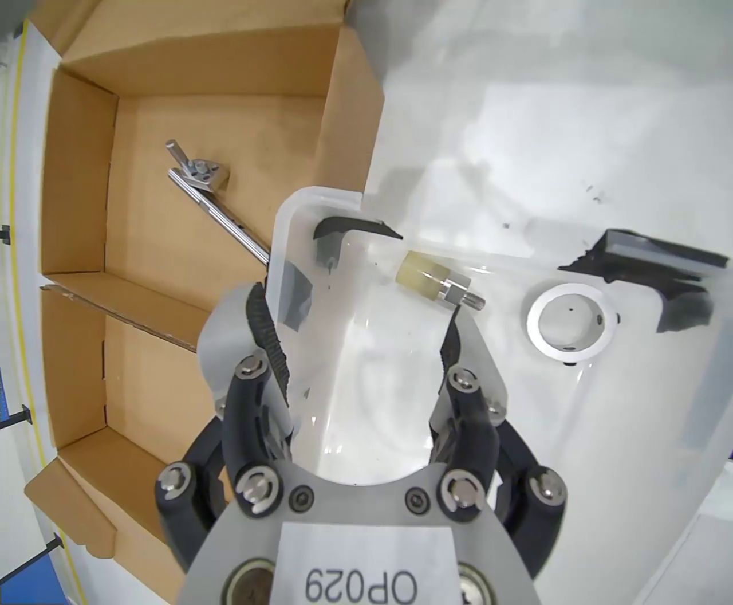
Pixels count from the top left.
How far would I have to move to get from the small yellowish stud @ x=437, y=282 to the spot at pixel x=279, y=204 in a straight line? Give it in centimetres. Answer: approximately 15.1 centimetres
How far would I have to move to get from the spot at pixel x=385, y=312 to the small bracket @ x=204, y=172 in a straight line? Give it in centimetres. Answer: approximately 20.3 centimetres
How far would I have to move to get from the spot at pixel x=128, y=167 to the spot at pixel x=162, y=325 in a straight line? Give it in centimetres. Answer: approximately 20.4 centimetres
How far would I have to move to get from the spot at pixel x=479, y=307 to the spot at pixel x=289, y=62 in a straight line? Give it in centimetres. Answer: approximately 21.0 centimetres
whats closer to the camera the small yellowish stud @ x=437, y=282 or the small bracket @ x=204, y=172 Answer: the small yellowish stud
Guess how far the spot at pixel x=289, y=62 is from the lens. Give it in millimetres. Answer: approximately 177 millimetres
